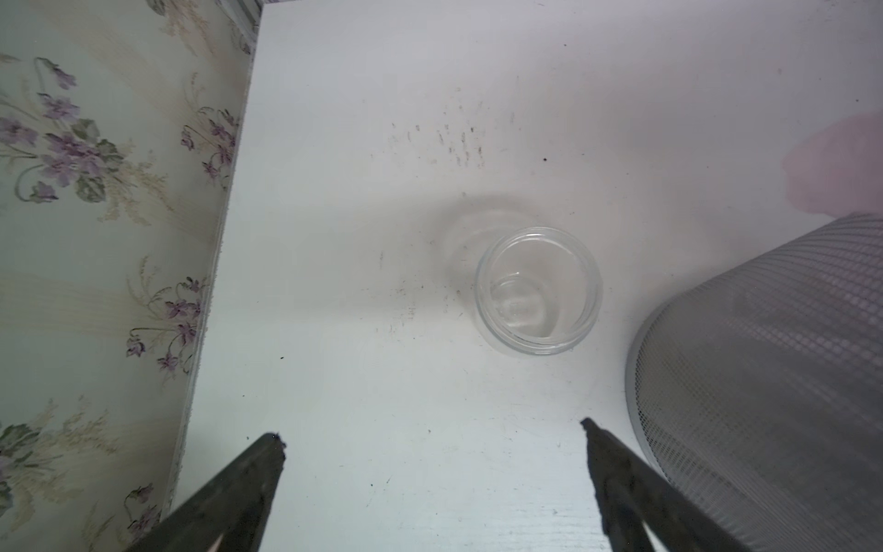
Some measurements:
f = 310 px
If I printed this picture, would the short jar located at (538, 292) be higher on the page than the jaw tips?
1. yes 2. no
1
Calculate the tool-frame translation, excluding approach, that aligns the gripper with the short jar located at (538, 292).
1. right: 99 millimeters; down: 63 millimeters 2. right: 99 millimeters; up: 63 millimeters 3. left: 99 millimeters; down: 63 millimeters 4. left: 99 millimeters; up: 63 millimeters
1
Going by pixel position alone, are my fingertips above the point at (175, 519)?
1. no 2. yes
2
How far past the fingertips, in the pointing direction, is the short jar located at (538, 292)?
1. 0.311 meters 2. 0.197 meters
2
